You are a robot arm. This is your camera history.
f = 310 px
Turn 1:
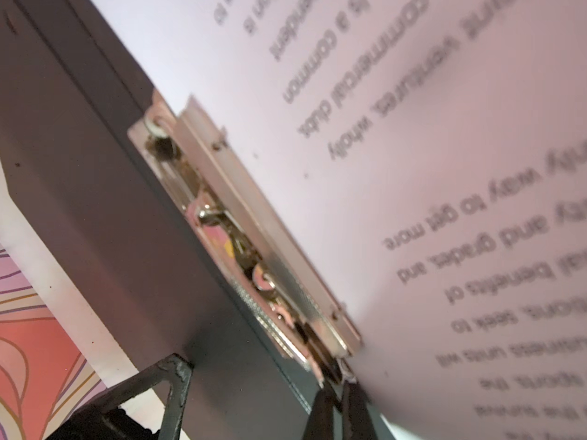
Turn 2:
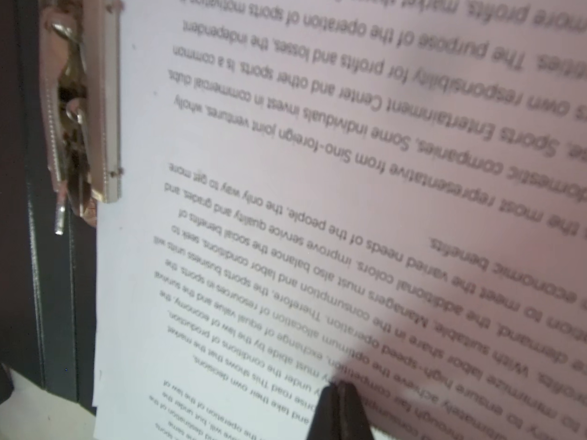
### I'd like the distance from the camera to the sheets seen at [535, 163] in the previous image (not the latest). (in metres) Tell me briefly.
Roughly 0.040 metres.

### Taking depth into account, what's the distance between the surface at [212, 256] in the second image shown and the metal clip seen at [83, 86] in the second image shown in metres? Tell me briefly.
Roughly 0.065 metres.

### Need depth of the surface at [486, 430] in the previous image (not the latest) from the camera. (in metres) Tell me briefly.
The depth is 0.067 metres.

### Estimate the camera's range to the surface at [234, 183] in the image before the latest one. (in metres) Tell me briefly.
It's roughly 0.084 metres from the lens.

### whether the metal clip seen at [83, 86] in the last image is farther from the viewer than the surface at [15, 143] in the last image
No

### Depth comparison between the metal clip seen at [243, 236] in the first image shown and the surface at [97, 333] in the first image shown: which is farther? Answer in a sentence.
The surface at [97, 333] in the first image shown sits farther back.

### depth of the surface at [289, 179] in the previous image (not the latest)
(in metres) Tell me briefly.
The depth is 0.072 metres.

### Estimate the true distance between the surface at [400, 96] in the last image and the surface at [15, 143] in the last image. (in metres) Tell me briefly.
About 0.157 metres, straight-line.

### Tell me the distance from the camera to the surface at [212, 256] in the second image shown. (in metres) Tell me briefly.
Somewhere near 0.105 metres.

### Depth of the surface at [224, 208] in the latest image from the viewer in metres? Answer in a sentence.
The camera is 0.097 metres from the surface at [224, 208] in the latest image.

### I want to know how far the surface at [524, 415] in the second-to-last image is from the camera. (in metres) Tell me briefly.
That's 0.058 metres.

